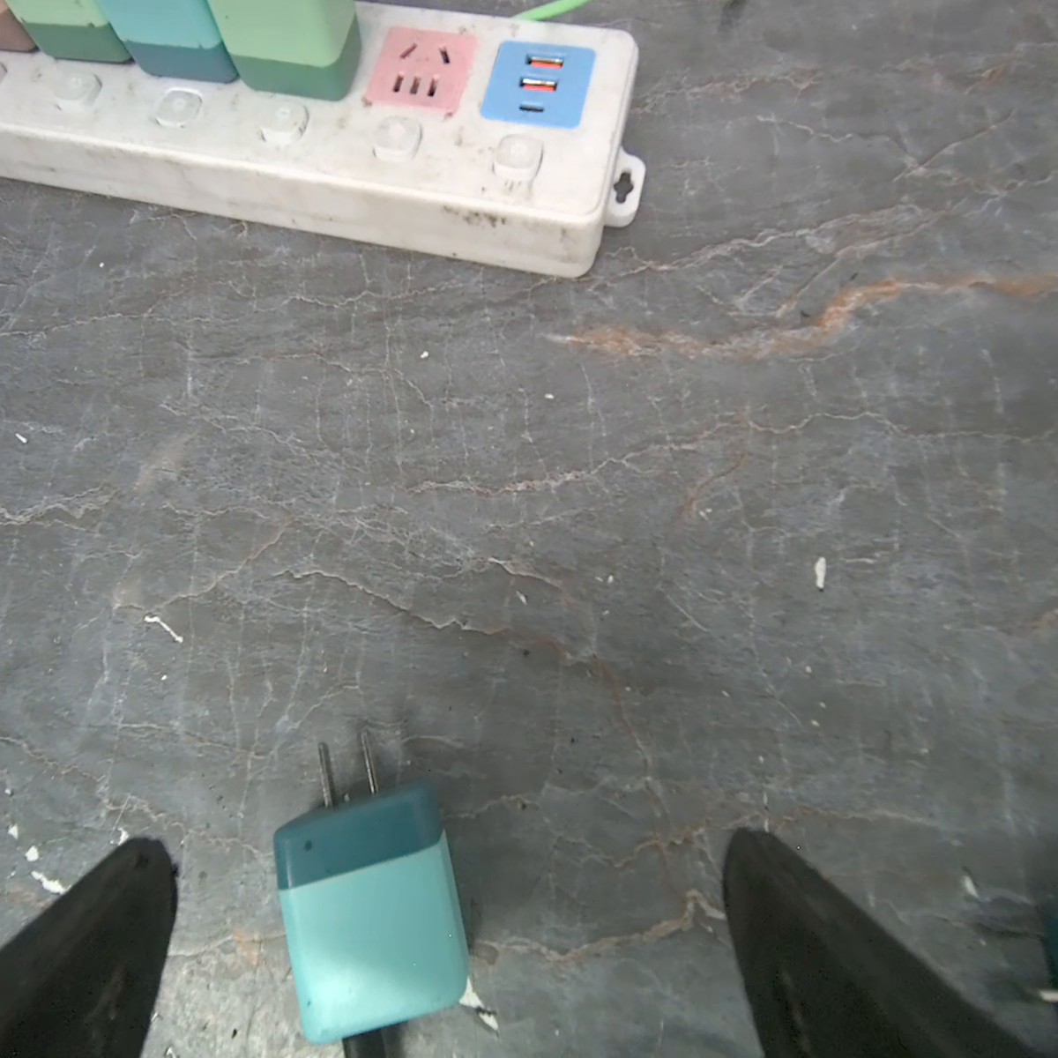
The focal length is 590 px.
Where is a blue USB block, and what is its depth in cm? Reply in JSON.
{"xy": [368, 897], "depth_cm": 14.4}
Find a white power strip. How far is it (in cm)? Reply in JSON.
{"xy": [462, 185], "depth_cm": 19.4}
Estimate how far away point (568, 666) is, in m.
0.178
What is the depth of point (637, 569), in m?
0.185
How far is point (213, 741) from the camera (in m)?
0.181
